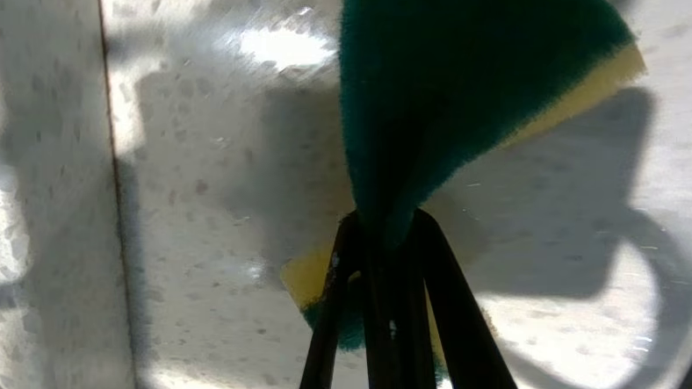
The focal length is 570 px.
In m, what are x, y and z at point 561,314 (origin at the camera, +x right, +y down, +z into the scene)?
(0.066, 0.037, 0.174)

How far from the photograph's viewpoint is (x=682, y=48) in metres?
0.145

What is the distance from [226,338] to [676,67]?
0.501 ft

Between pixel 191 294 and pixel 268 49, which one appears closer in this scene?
pixel 268 49

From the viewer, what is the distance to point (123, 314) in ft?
0.604

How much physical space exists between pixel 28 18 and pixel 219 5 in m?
0.043

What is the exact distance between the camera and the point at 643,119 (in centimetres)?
15.1

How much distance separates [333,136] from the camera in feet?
0.521

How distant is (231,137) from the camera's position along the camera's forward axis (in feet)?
0.528

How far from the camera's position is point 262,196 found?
168 mm

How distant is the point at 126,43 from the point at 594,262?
143 mm

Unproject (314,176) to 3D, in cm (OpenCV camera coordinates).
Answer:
(-0.9, -0.5, 16.4)

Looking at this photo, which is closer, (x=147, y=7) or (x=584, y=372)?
(x=147, y=7)

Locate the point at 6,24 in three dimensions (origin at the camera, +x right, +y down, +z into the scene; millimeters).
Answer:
(-69, -34, 119)

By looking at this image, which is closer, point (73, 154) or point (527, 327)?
point (73, 154)

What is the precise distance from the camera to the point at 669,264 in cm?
16.4

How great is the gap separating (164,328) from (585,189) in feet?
0.456

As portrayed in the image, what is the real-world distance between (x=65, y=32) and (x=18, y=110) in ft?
0.079

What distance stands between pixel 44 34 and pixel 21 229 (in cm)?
4.4

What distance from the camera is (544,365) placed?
0.593ft

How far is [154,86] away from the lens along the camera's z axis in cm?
15.6
